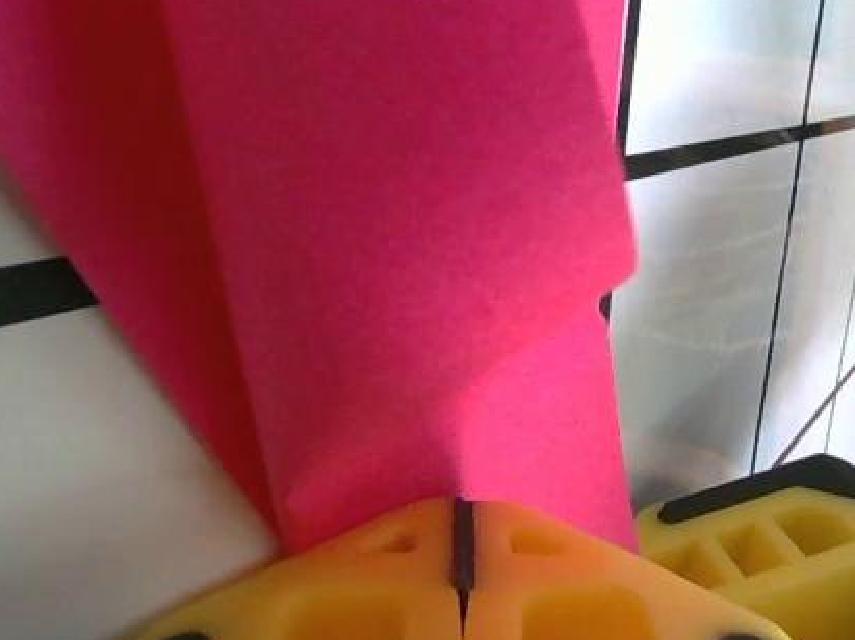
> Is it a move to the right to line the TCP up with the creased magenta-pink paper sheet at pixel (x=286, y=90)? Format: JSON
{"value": false}
